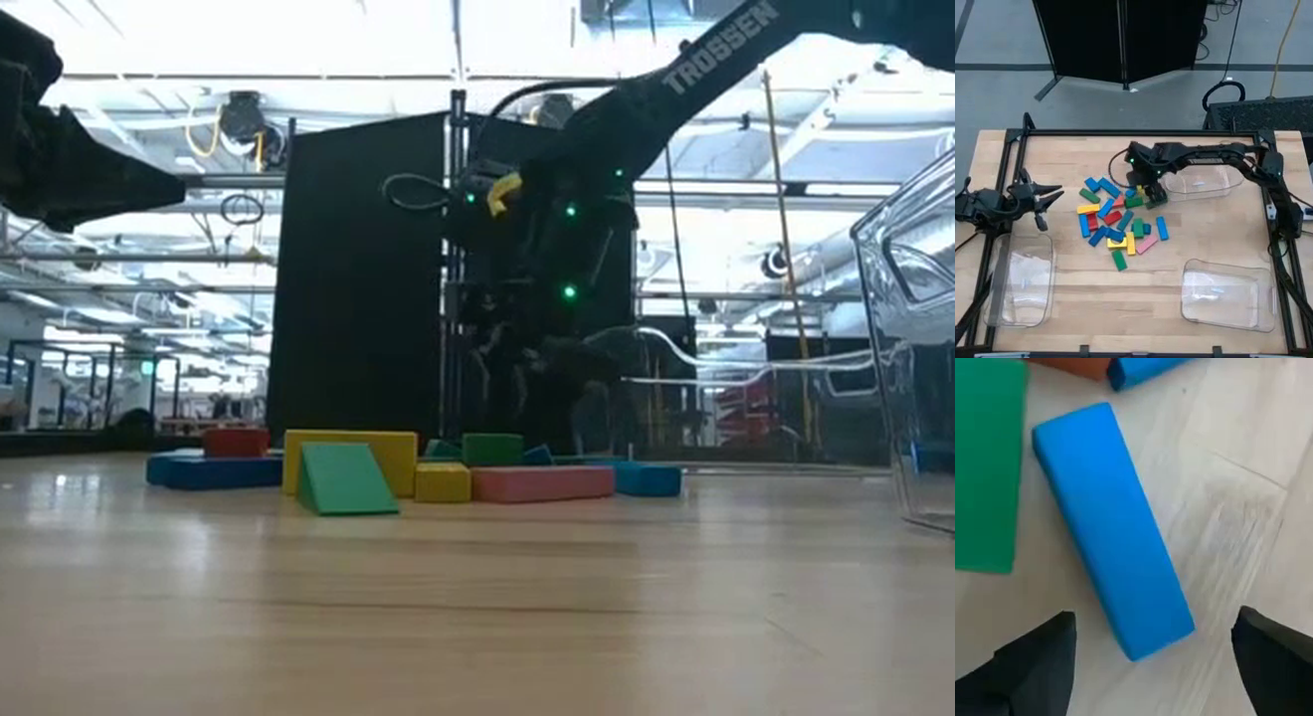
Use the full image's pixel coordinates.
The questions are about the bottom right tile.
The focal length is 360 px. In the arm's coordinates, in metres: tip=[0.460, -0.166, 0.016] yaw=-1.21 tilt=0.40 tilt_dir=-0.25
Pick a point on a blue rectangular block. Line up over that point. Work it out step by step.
Blue rectangular block: at (1112, 527)
Where the gripper would land: (1153, 621)
Offset right in the image ≈ -0.013 m
Offset up in the image ≈ 0.028 m
Image right, in the arm's axes = (cos(yaw), sin(yaw)) = (cos(-1.21), sin(-1.21)) = (0.353, -0.936)
Image up, in the arm's axes = (-sin(yaw), cos(yaw)) = (0.936, 0.353)
Move = offset right × image right + offset up × image up = -0.013 × (0.353, -0.936) + 0.028 × (0.936, 0.353) = (0.022, 0.022) m
Target = tip + move = (0.460, -0.166) + (0.022, 0.022) = (0.482, -0.144) m
Length of the move = √(0.022² + 0.022²) = 0.031 m
Lined up before moving (within 0.02 m)? 0.031 ≥ 0.02, so no
